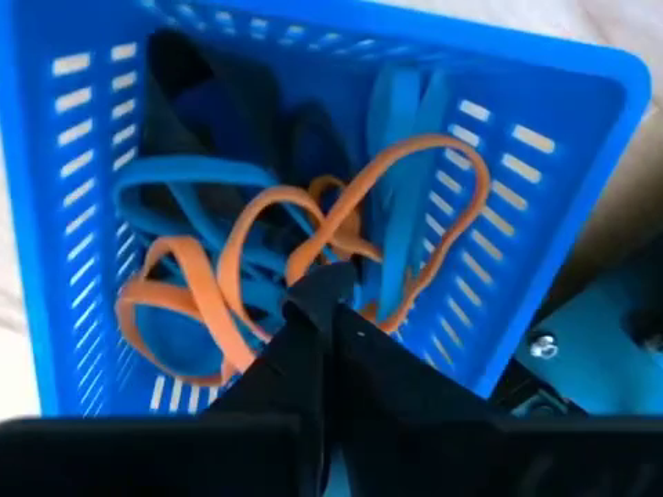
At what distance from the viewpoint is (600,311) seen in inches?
6.25

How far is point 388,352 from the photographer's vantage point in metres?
0.079

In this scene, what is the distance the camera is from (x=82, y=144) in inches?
3.69

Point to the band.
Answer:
(332, 238)

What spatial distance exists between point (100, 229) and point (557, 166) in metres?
0.109

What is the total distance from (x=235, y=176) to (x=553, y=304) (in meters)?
0.118

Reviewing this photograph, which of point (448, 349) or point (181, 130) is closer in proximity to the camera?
point (181, 130)

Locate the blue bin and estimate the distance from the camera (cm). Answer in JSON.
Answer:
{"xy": [66, 236], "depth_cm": 9.5}

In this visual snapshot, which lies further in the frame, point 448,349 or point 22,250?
point 448,349

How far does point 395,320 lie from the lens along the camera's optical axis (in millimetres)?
134

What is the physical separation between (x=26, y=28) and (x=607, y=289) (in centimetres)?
17.1

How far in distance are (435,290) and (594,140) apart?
62 millimetres

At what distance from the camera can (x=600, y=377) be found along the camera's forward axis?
0.562 ft

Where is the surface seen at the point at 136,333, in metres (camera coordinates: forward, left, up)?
(0.149, 0.068, -0.029)

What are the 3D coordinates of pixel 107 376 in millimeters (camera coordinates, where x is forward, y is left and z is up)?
(136, 71, -41)

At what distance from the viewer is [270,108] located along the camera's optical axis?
0.122 metres

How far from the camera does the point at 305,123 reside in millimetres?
129

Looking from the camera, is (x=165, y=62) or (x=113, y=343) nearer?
(x=165, y=62)

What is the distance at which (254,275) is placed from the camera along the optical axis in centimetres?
12.3
